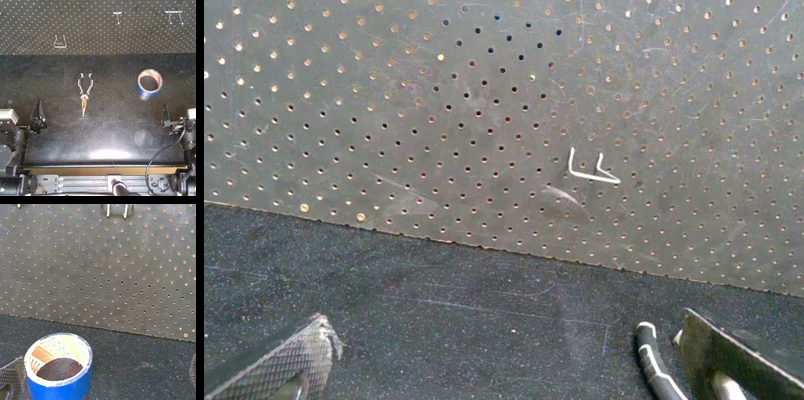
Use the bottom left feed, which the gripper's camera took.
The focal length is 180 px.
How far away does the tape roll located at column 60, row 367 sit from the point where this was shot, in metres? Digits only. 0.292
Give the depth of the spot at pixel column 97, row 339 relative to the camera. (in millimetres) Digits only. 353
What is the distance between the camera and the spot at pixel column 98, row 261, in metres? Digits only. 0.338
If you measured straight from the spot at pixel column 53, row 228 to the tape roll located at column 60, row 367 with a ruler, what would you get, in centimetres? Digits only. 24.4
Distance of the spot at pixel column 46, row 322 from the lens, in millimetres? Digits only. 392
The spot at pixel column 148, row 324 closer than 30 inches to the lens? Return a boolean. True
